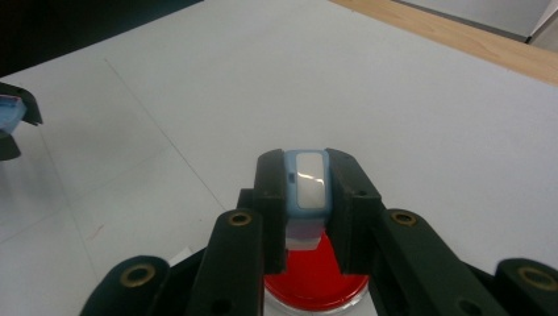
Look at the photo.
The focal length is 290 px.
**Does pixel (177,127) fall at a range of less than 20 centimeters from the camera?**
No

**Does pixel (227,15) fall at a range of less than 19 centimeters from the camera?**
No

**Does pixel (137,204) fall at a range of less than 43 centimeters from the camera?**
Yes

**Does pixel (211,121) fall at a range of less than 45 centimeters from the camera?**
Yes

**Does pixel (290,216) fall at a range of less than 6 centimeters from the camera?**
No

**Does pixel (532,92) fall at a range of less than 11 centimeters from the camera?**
No

